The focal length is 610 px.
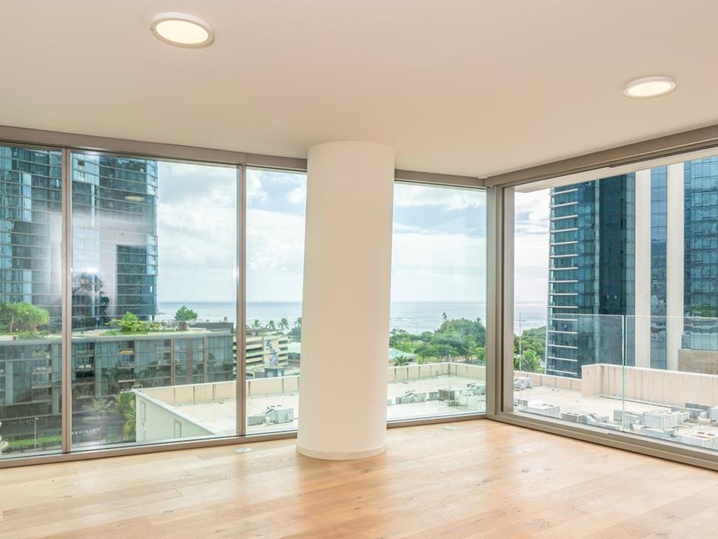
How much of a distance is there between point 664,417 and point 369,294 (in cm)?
252

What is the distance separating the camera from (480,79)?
10.6 ft

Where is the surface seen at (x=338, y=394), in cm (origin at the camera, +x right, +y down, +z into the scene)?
(-15, 95, 463)

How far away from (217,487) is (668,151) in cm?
396

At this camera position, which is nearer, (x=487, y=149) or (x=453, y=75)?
(x=453, y=75)

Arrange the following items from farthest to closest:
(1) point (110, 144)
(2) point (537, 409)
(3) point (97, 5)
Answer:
(2) point (537, 409)
(1) point (110, 144)
(3) point (97, 5)

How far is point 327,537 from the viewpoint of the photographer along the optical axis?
308 cm

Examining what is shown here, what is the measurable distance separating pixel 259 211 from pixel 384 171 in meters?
1.20

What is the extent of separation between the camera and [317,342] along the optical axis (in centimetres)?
468

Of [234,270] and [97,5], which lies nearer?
[97,5]

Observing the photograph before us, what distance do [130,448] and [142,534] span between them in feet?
5.57

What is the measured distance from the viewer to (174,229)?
16.2 ft

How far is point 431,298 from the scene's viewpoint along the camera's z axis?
5973 millimetres

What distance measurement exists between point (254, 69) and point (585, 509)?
3035 mm

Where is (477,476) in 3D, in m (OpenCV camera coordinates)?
(0.80, 1.39, 4.09)

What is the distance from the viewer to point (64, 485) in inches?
155

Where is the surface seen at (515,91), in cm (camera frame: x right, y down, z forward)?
(89, -101, 343)

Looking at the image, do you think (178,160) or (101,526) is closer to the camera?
(101,526)

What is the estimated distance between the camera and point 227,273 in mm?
5124

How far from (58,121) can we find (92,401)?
206 centimetres

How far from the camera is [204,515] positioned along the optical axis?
338cm

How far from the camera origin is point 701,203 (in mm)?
4608

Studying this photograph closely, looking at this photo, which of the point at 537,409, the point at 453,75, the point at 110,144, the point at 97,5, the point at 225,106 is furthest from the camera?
the point at 537,409
